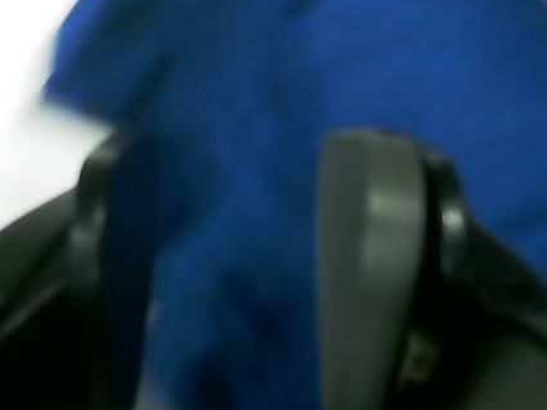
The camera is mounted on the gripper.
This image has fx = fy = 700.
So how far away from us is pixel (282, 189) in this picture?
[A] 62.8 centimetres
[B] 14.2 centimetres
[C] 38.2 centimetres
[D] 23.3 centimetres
[D] 23.3 centimetres

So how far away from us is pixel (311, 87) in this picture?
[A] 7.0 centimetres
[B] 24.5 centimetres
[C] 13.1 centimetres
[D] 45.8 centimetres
[B] 24.5 centimetres

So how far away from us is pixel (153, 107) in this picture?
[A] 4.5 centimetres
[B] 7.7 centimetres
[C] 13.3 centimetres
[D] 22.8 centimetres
[D] 22.8 centimetres

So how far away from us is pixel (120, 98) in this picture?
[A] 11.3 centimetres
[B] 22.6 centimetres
[B] 22.6 centimetres

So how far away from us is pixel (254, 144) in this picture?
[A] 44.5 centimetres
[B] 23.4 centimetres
[B] 23.4 centimetres

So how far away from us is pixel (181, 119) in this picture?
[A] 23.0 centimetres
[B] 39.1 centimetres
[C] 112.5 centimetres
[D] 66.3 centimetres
[A] 23.0 centimetres

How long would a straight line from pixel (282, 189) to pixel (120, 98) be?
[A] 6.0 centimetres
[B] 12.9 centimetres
[A] 6.0 centimetres

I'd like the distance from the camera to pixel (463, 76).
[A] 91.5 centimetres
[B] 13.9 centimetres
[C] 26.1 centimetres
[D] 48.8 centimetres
[C] 26.1 centimetres

